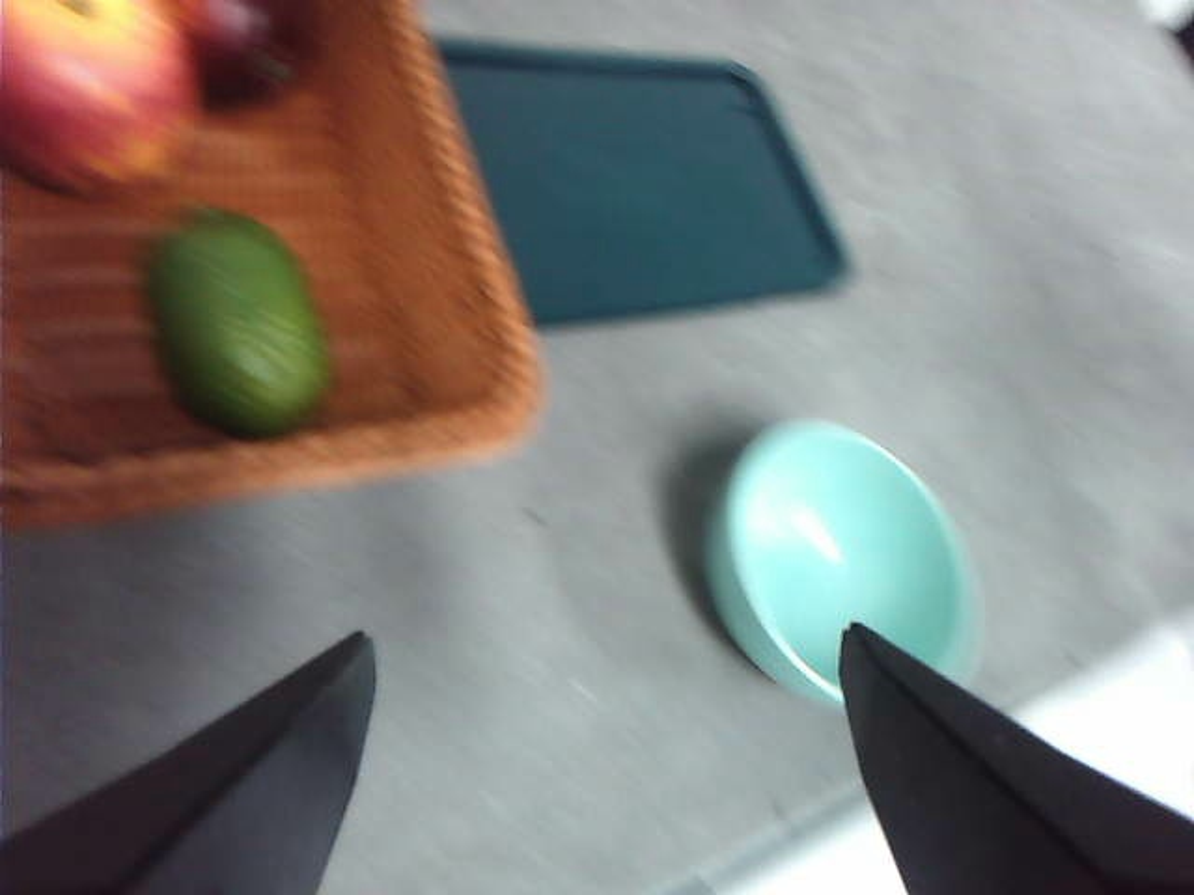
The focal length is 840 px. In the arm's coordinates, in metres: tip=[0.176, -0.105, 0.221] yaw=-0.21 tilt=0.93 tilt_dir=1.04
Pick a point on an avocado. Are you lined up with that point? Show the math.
Avocado: pixel (239, 349)
Spot straight below the gripper: (375, 807)
Error right in the image ≈ -0.070 m
Error up in the image ≈ 0.124 m
Image right, in the arm's axes = (cos(yaw), sin(yaw)) = (cos(-0.21), sin(-0.21)) = (0.978, -0.208)
Image up, in the arm's axes = (-sin(yaw), cos(yaw)) = (0.208, 0.978)
Move = error right × image right + error up × image up = -0.070 × (0.978, -0.208) + 0.124 × (0.208, 0.978) = (-0.043, 0.136) m
New position = tip + move = (0.176, -0.105) + (-0.043, 0.136) = (0.133, 0.031) m
Length of the move = √((-0.043)² + 0.136²) = 0.143 m
Lined up (within 0.02 m)? 0.143 ≥ 0.02, so no
